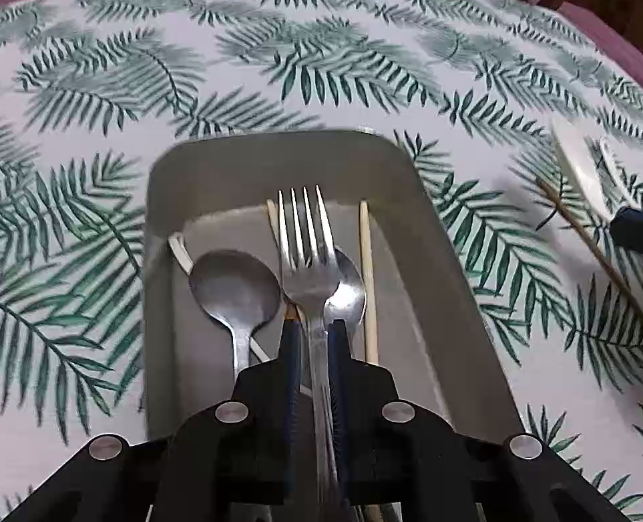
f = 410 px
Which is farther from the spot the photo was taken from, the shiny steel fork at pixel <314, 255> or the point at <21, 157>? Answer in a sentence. The point at <21, 157> is further.
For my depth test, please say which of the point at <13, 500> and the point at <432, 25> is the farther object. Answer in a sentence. The point at <432, 25> is more distant.
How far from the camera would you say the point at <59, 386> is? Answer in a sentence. The depth is 0.160 m.
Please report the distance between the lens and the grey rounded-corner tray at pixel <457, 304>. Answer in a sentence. I'd say 0.165 m.
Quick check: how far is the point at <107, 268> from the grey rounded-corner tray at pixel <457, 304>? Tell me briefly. About 0.175 m apart.
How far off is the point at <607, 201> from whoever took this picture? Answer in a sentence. It's roughly 0.284 m from the lens.
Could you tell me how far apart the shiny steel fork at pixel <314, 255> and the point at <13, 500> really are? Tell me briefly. Straight line: 0.193 m.
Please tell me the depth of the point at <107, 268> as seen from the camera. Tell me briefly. About 0.199 m.
